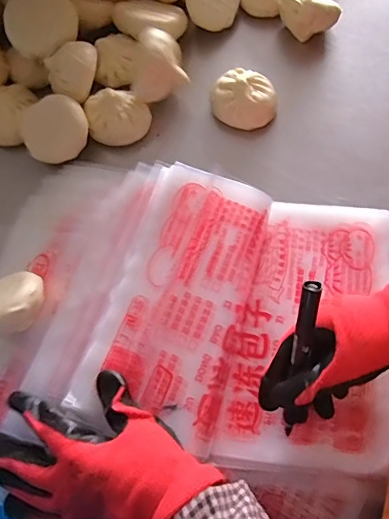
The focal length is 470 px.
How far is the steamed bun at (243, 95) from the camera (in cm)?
55.4
